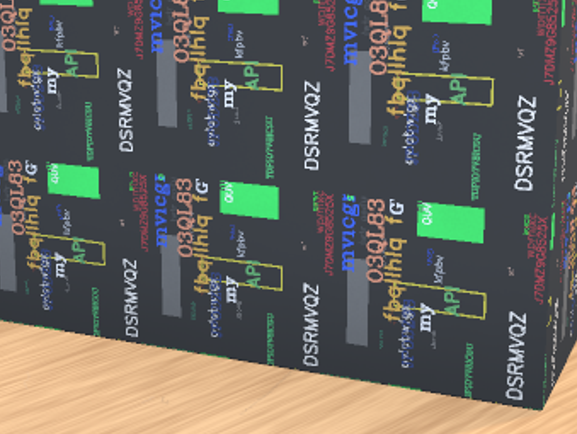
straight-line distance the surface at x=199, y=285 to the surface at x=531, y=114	0.10 meters.
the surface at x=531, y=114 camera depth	0.30 meters.
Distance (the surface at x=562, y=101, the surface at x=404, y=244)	0.05 meters.
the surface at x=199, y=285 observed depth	0.35 meters.
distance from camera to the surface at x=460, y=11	0.30 meters.
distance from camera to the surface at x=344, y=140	0.32 meters.
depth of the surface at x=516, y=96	0.30 meters.
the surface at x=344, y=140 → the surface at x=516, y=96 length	0.04 meters.
